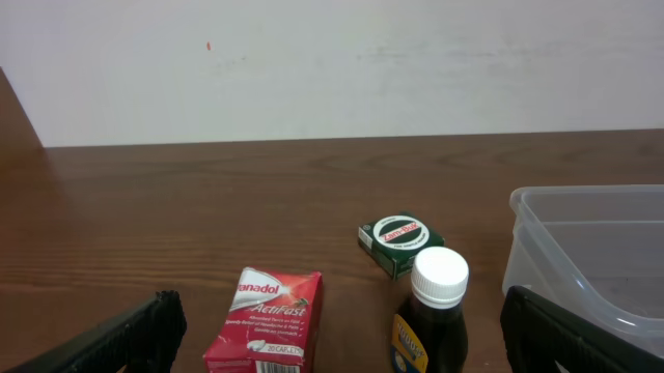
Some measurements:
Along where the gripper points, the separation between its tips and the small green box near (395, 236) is two hundred thirteen millimetres.
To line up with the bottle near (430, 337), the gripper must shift right.
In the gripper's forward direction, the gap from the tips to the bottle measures sixty-six millimetres.
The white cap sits one hundred seventy-nine millimetres from the camera.
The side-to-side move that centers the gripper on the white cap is fifty-six millimetres right.
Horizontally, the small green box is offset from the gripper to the right.
